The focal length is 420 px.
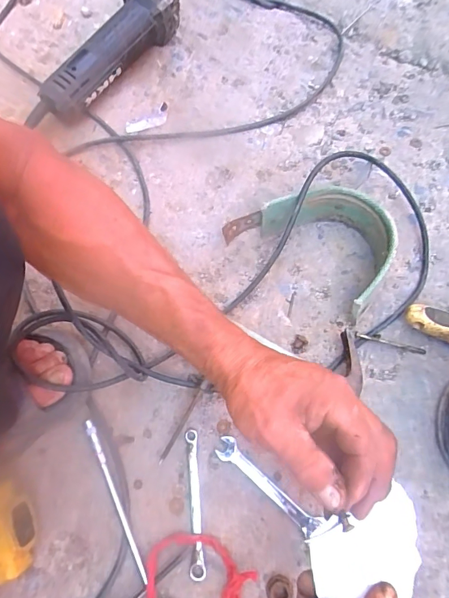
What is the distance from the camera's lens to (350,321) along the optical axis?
1.621ft

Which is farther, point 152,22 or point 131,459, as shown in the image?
point 152,22

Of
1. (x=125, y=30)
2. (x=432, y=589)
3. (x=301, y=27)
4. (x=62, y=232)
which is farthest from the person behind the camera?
(x=301, y=27)

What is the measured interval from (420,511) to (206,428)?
0.23 m

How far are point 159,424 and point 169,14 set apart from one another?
1.825 feet

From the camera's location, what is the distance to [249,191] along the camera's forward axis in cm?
55.7

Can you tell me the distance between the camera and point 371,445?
0.27 m

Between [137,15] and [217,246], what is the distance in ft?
1.16

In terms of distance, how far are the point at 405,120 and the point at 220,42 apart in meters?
0.30

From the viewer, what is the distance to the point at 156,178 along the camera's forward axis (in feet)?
1.86

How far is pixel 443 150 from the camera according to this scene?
22.38 inches

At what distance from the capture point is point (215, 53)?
637 mm

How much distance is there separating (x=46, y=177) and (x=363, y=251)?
0.37 meters

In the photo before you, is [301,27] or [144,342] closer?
[144,342]

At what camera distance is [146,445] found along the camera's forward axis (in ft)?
1.51

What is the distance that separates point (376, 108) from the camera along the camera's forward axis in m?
0.60

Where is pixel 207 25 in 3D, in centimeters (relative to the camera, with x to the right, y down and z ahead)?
(-2.7, -43.2, 66.6)

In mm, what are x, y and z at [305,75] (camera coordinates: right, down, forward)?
(119, -332, 624)

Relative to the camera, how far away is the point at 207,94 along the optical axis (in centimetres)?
62.1

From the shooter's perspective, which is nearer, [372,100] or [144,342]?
[144,342]

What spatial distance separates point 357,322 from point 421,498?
7.67 inches

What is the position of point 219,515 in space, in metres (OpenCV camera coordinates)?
(-0.005, 0.224, 0.436)

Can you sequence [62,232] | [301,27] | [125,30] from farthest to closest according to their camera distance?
1. [301,27]
2. [125,30]
3. [62,232]
